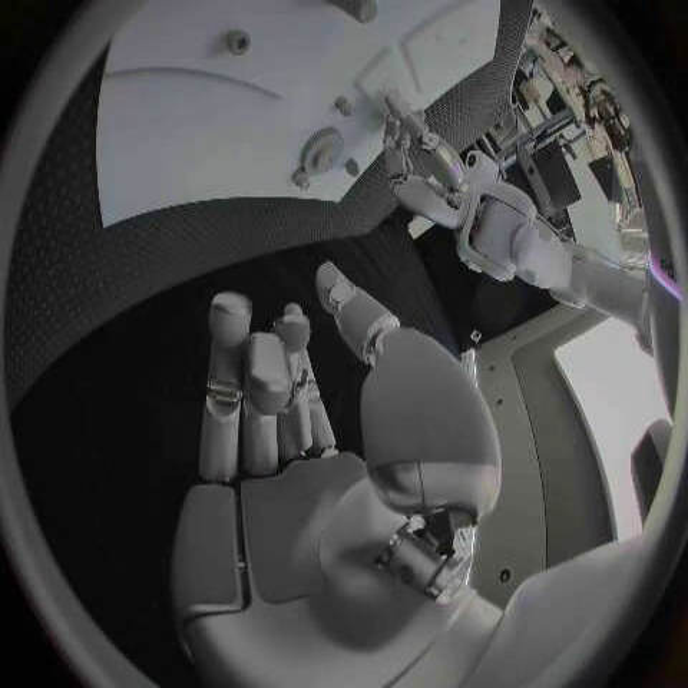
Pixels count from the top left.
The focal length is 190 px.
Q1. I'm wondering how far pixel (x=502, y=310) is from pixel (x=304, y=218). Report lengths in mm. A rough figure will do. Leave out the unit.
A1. 3844

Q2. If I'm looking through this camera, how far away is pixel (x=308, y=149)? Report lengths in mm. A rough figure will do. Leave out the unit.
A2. 184

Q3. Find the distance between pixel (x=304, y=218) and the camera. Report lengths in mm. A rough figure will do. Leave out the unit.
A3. 354

